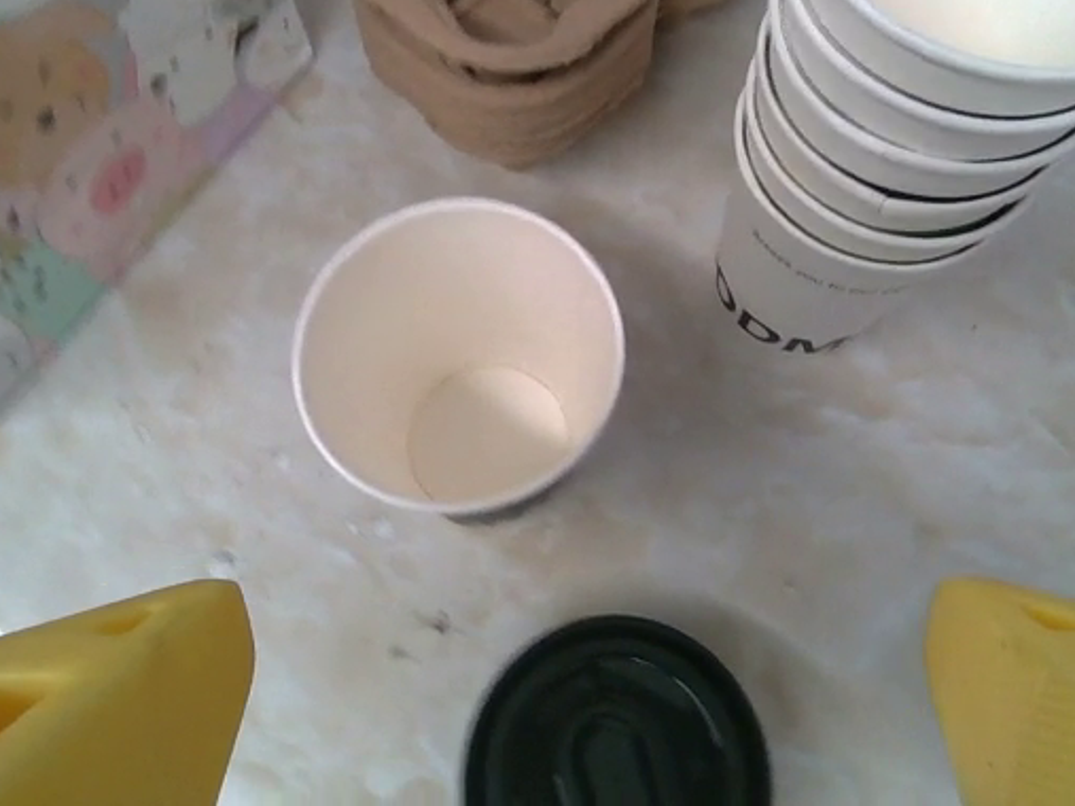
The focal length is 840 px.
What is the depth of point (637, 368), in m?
0.34
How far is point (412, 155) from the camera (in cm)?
37.3
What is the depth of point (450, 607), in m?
0.30
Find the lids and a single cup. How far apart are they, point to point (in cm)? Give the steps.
Lids: at (615, 722), depth ≈ 23.3 cm
Single cup: at (461, 357), depth ≈ 32.7 cm
Difference across the image ≈ 11.2 cm
Depth difference = 32.7 - 23.3 = 9.4 cm
Total distance = sqrt(difference across the image^2 + depth difference^2) = sqrt(11.2^2 + 9.4^2) = 14.6 cm
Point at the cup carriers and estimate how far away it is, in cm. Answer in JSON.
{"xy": [520, 1], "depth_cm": 34.4}
